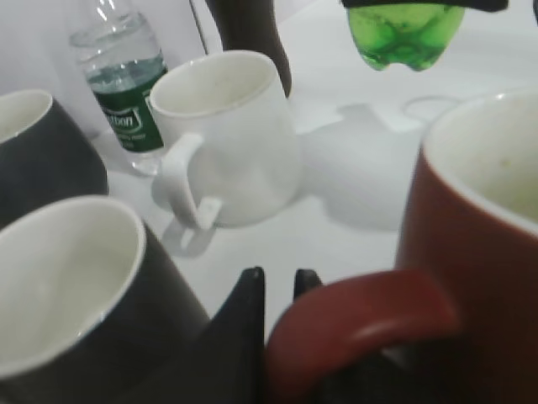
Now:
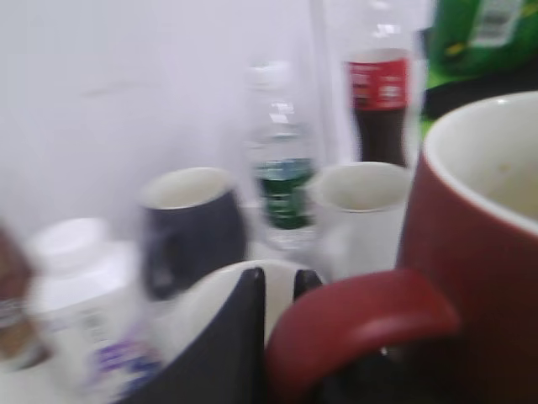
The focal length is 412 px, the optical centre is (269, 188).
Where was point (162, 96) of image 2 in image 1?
out of view
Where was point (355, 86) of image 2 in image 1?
out of view
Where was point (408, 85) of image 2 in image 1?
out of view
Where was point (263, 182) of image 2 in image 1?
[105, 96]
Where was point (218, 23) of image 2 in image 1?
out of view
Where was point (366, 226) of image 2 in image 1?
[221, 131]
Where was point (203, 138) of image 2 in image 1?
[27, 52]
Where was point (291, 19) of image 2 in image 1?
out of view
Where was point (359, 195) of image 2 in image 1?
[223, 95]
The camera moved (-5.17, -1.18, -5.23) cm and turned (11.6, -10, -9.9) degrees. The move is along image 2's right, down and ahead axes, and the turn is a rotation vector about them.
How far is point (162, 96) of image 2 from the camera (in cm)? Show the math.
Same point in image 1: out of view, so can't triangulate
Depth: about 41.4 cm
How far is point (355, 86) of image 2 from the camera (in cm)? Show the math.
Same point in image 1: out of view, so can't triangulate
Depth: about 40.8 cm
